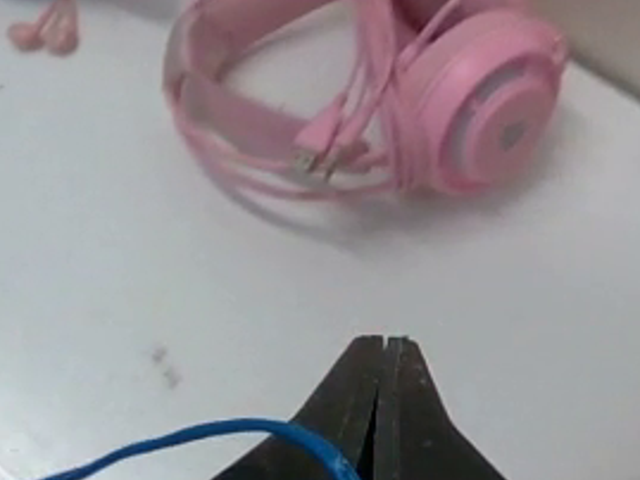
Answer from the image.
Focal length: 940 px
How far is the surface at [462, 374] from where the picture was taken, in centimetres?
Approx. 49.1 cm.
please estimate depth for the surface at [22, 167]
Give it in centimetres.
Approx. 54.3 cm.
Give me the range from the camera to the surface at [317, 150]. Give it in centimetres.
Approx. 46.7 cm.
Based on this photo, what's the distance between the surface at [8, 93] and the surface at [22, 167], in centimetres?
Approx. 5.2 cm.
which one closer to camera, the surface at [8, 93] or the surface at [462, 67]?
The surface at [462, 67].
Distance of the surface at [415, 177] from the lens, in centimetres?
Approx. 48.9 cm.
